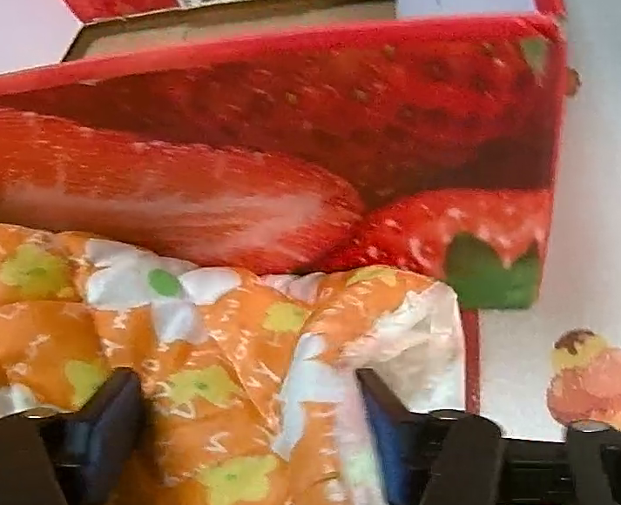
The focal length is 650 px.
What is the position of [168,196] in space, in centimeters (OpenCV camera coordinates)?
(-4.7, -1.9, 21.5)

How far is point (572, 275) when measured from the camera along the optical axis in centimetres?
25.4

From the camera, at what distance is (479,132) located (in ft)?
0.57

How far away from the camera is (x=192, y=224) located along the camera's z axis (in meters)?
0.23

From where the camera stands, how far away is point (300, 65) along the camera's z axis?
6.46 inches

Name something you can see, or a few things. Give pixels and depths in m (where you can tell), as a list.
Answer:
- box (188, 112): 0.182 m
- cloth (223, 347)

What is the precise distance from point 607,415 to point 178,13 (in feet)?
1.15

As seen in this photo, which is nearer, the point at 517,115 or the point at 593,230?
the point at 517,115

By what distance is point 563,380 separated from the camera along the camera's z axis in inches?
8.99

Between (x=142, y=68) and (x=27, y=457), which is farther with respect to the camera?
(x=142, y=68)

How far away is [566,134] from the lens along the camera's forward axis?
0.983 feet

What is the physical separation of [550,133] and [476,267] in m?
0.07

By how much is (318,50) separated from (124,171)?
0.08 meters

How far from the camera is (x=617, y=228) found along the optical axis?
0.26m

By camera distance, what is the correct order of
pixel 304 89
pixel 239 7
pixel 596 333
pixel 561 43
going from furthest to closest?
pixel 239 7
pixel 596 333
pixel 304 89
pixel 561 43

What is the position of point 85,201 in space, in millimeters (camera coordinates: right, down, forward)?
(-79, -18, 222)

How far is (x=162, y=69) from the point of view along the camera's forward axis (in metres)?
0.17

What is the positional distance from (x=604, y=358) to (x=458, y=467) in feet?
0.58
